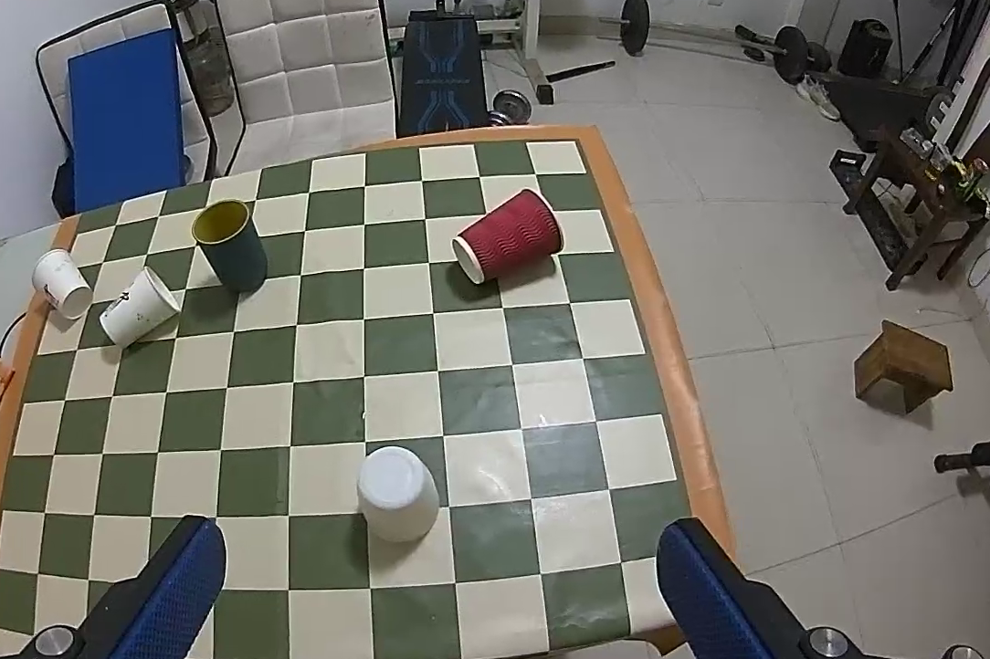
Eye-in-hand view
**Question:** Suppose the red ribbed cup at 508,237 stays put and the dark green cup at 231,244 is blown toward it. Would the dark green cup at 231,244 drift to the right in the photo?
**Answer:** Yes.

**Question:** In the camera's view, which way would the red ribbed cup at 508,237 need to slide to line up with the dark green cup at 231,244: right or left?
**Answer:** Left.

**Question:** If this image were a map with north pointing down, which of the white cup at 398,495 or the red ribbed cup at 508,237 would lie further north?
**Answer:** The white cup.

